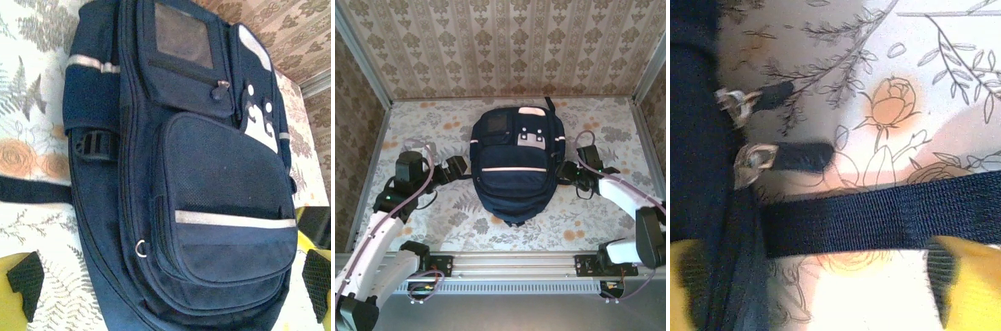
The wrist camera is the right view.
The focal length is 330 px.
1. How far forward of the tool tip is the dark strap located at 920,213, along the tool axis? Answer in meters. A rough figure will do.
0.03
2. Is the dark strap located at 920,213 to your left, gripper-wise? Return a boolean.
False
